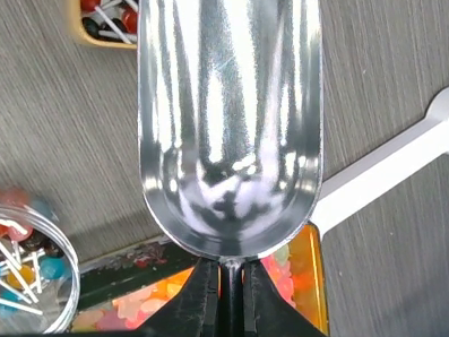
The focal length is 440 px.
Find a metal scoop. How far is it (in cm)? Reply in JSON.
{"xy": [230, 23], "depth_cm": 12.6}
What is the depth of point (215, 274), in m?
0.125
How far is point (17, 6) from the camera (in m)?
0.230
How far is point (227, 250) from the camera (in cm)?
13.5
